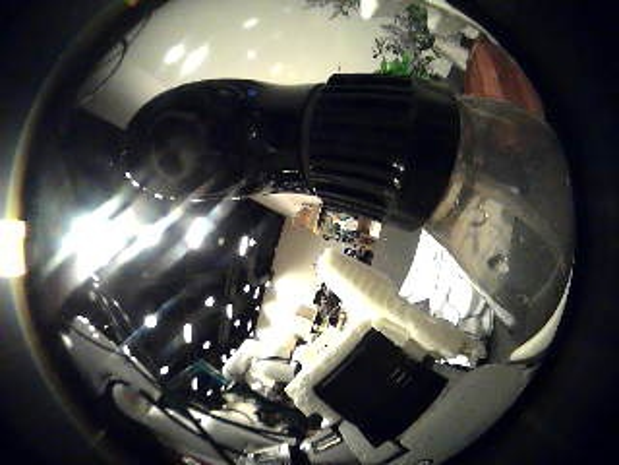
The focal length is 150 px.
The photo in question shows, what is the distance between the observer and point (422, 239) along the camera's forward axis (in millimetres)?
323

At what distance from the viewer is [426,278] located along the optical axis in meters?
0.269

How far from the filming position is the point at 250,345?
530 mm

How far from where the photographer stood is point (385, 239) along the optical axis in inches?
28.06

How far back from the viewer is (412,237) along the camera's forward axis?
0.425m

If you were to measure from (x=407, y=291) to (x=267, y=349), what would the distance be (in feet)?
1.820

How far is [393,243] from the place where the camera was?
58.9cm

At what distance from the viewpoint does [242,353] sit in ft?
1.626

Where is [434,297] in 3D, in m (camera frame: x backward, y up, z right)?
(-0.216, -0.132, 0.250)

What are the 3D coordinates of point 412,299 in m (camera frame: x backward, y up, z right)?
(-0.304, -0.176, 0.268)

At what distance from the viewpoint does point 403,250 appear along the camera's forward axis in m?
0.473

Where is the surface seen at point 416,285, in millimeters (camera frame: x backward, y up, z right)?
(-304, -139, 274)

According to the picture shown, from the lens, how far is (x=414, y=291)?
1.003ft
